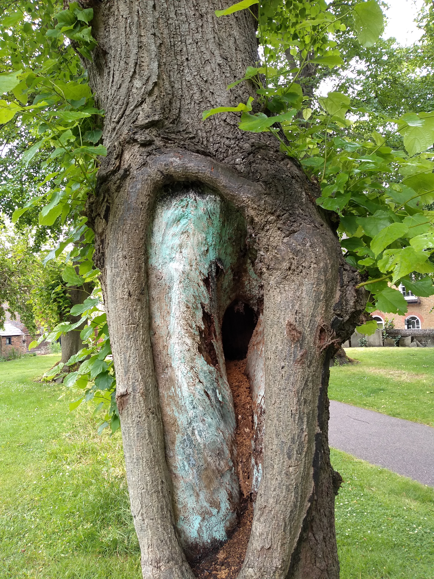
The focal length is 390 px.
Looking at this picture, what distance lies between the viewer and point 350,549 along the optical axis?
12.0 ft

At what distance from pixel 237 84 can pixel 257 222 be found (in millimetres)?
718

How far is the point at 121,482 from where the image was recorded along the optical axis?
4594 mm

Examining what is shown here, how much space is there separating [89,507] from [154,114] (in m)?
4.18

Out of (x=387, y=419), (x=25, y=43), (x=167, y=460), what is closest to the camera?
(x=167, y=460)

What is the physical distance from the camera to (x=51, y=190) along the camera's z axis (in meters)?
1.82

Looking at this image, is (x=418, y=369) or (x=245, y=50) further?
(x=418, y=369)

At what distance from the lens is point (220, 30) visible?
1.96 meters

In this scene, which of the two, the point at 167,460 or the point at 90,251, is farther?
the point at 90,251

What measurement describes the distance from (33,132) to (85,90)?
11.9 feet

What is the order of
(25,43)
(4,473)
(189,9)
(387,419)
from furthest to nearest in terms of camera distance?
1. (387,419)
2. (4,473)
3. (25,43)
4. (189,9)

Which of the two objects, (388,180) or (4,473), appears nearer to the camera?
(388,180)

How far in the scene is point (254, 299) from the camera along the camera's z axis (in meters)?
2.07

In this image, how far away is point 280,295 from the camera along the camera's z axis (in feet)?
5.10

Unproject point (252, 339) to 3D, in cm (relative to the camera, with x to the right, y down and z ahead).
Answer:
(18, 25, 197)

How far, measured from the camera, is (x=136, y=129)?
5.64 feet

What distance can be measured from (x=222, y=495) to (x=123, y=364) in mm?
683

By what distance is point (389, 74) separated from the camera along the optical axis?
36.2 ft

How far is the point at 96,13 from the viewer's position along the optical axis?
2006mm

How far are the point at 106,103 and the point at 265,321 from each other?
130 centimetres

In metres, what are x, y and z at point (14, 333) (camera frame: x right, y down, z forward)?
(-17.56, 3.83, 34.09)

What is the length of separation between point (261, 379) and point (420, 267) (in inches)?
32.2

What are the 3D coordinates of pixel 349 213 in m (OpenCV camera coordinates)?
(0.60, -0.34, 1.78)
